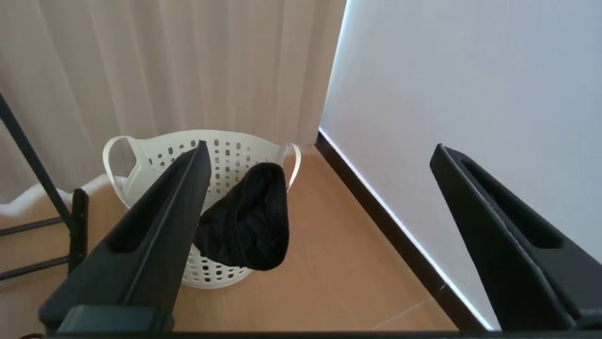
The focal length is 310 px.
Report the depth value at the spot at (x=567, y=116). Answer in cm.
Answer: Approx. 58.3 cm.
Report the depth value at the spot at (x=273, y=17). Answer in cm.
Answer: Approx. 97.2 cm.
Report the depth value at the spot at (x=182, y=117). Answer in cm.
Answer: Approx. 104.1 cm.
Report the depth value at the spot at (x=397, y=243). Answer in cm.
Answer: Approx. 108.5 cm.
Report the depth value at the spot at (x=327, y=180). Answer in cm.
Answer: Approx. 134.0 cm.
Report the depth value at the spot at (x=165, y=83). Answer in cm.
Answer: Approx. 94.7 cm.
